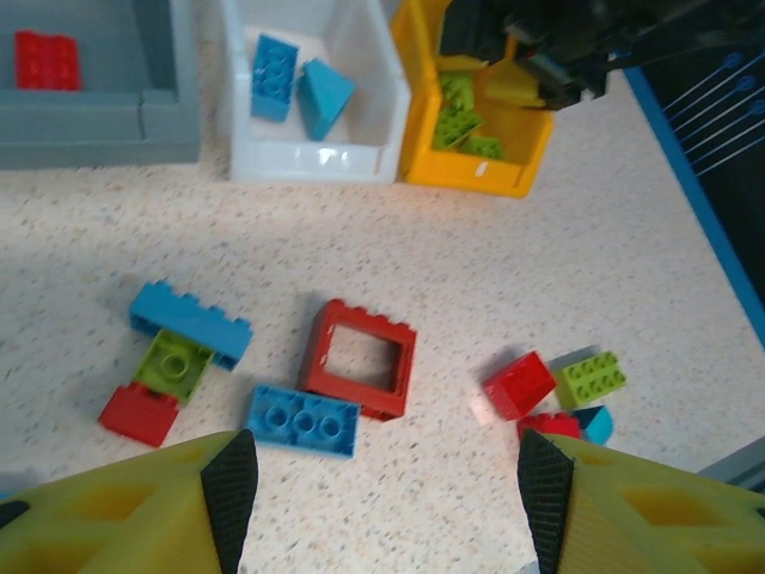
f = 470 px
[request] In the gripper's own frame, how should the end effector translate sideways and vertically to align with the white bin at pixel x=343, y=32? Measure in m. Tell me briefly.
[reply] Shift 0.040m left and 0.086m up.
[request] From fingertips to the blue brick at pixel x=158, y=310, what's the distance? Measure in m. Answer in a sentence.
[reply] From the fingertips, the distance to the blue brick at pixel x=158, y=310 comes to 0.197m.
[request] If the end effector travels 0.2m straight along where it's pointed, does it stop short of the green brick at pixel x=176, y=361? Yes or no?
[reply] No
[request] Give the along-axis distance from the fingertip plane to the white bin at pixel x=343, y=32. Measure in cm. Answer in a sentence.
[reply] The forward distance from the fingertips along the gripper's axis to the white bin at pixel x=343, y=32 is 36.8cm.
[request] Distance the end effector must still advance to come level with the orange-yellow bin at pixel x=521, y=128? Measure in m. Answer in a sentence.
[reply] The fingertips would come level with the orange-yellow bin at pixel x=521, y=128 after a forward move of 0.362m.
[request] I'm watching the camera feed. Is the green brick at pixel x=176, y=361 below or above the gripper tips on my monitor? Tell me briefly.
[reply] The green brick at pixel x=176, y=361 appears above the gripper tips in the 2D image.
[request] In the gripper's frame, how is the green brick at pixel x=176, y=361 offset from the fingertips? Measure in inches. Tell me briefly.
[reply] It's 4.6in left, 3.1in down and 5.4in forward.
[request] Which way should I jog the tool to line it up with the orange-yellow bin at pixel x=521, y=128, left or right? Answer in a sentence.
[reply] The lateral correction needed for the orange-yellow bin at pixel x=521, y=128 is to the right.
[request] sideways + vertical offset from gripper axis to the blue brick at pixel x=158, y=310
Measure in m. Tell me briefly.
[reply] Shift 0.123m left and 0.051m down.
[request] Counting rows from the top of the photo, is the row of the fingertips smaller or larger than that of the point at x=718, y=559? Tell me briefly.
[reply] The row number is smaller for the fingertips.
